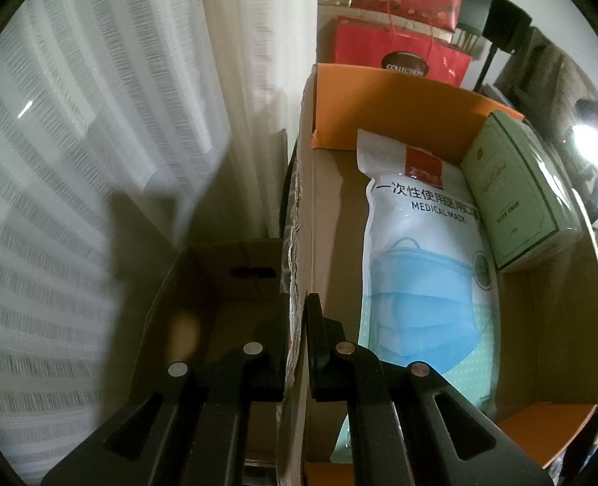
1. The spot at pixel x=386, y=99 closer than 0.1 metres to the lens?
nope
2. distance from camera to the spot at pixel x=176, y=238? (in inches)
approximately 13.1 inches
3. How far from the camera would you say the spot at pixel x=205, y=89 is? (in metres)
approximately 0.189 metres
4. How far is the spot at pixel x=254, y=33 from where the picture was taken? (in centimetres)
approximately 14.5 centimetres
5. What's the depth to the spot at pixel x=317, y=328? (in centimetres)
approximately 9.0 centimetres
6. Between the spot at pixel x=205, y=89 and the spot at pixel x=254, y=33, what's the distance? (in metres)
approximately 0.075 metres
